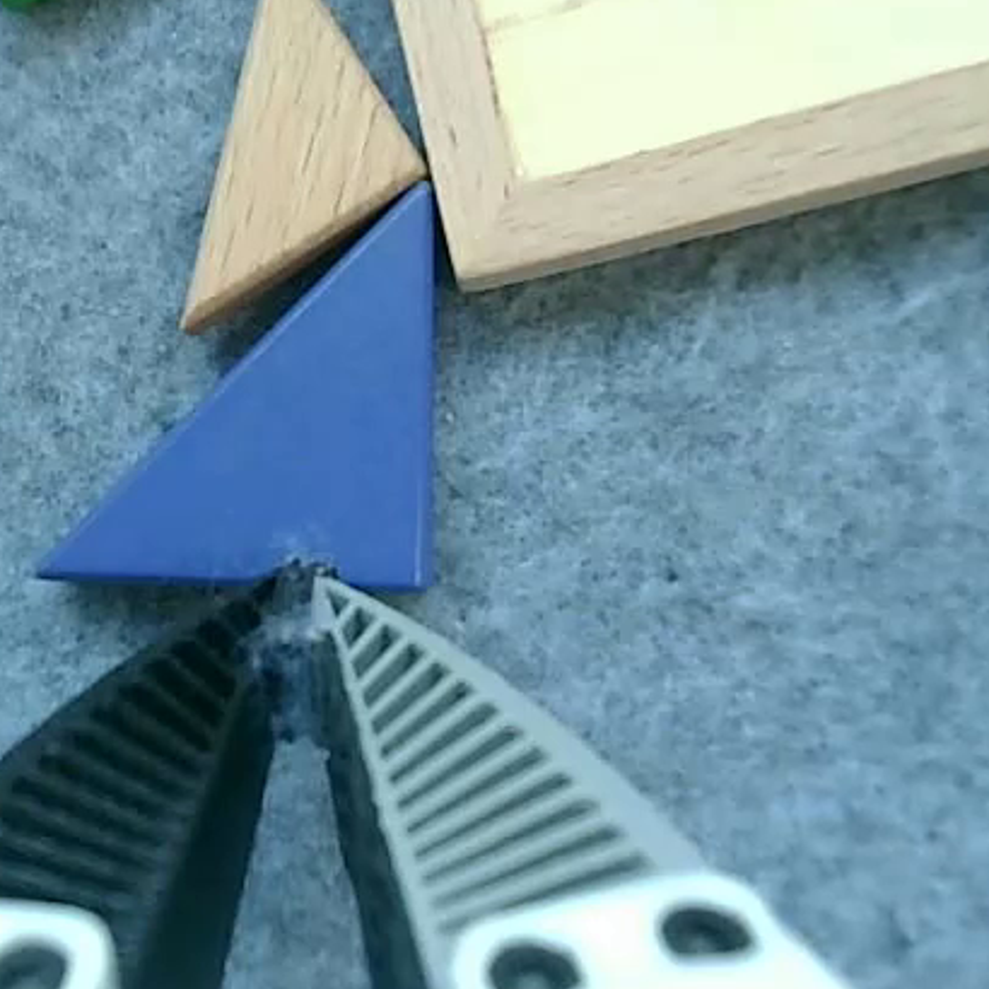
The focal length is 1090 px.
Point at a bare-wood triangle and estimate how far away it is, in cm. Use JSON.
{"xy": [295, 145], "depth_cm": 12.5}
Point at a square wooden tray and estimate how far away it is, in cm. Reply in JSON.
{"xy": [739, 165], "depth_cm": 11.6}
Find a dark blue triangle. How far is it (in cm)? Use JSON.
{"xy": [290, 454], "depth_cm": 12.2}
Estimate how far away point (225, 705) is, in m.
0.10
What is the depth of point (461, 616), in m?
0.13
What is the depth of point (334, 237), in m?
0.12
